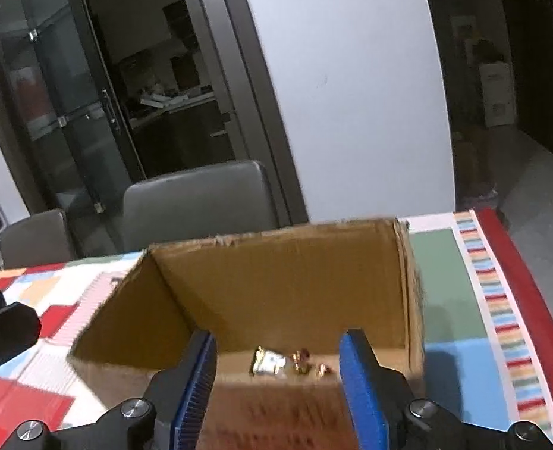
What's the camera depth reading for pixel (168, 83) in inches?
Close to 146.5 in.
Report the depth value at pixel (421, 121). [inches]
Pixel (421, 121) sits about 47.1 in away.
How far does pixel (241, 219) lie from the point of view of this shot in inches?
27.2 in, roughly.
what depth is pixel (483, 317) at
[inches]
I'd say 13.2 in.
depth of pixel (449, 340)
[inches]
Estimated at 12.9 in.
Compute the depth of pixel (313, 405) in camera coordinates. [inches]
Looks like 6.5 in.
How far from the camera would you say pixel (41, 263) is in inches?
34.0 in, roughly.
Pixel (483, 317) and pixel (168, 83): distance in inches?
I'd say 158.6 in.
